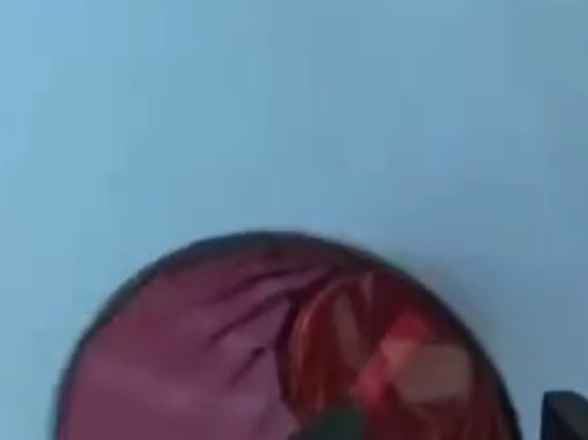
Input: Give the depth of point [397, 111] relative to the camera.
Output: Roughly 23.9 centimeters.
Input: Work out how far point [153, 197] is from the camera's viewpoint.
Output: Roughly 26.1 centimeters.
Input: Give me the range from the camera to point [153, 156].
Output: Roughly 26.0 centimeters.
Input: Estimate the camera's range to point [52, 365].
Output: Roughly 27.4 centimeters.
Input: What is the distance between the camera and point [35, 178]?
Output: Roughly 27.3 centimeters.
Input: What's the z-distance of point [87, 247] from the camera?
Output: Roughly 26.6 centimeters.
